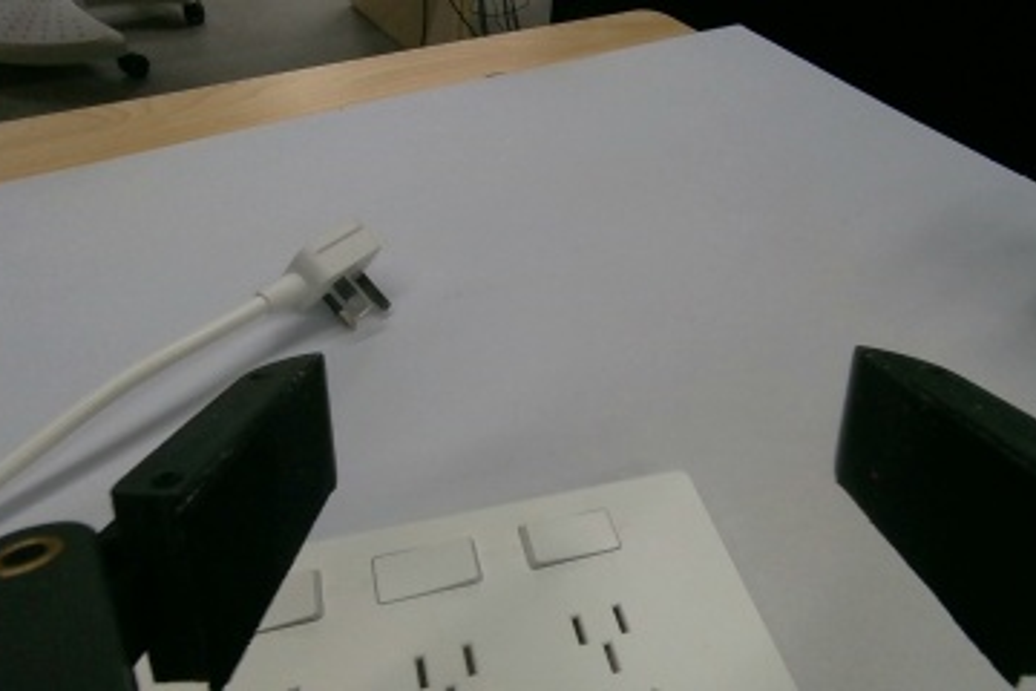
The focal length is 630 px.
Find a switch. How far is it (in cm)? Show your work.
Position in the image: (430, 568)
Opposite edges: (374, 581), (475, 559)
Span in pixels = sqrt((475 - 374)^2 + (581 - 559)^2) = 103 px
Real span: about 2.9 cm
Depth = focal length * real span / span in pixels = 630 * 2.9 / 103 = 17.7 cm
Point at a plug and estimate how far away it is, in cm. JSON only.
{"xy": [323, 277], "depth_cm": 24.4}
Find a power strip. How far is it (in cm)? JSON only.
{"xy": [565, 591], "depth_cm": 18.0}
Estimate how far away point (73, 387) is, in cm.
23.2
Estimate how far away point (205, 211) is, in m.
0.306
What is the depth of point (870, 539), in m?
0.232
